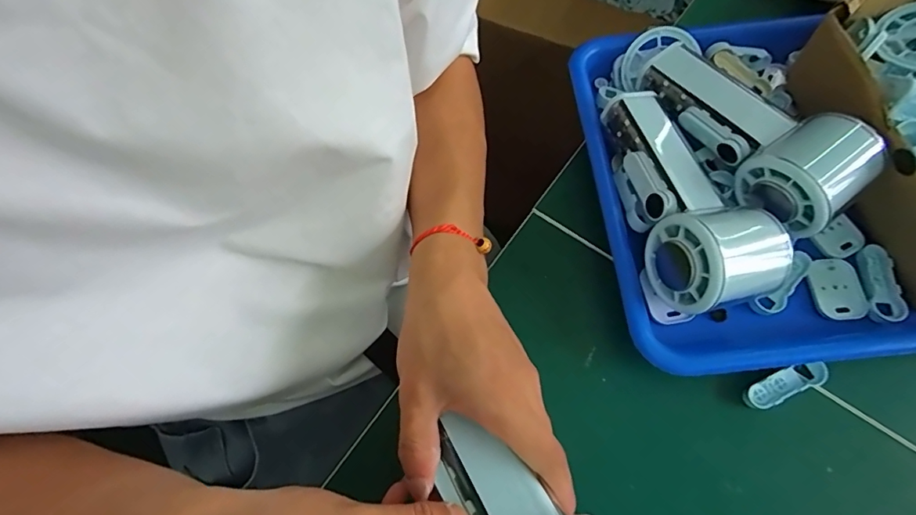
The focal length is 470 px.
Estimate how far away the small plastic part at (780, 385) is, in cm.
27.9
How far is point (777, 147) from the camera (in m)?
0.276
